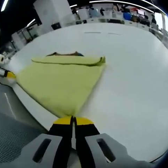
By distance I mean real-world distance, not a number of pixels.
The segment joining pixel (67,43) and pixel (19,45) has a length of six thousand two hundred fifty-three millimetres.
The distance between the lens and pixel (67,43) is three hundred seventy-two millimetres.
The Euclidean distance from pixel (31,34) to pixel (42,40) measures five thousand six hundred nineteen millimetres.
The direct distance between pixel (30,37) and pixel (78,112) works out to six thousand seven hundred thirty-seven millimetres.
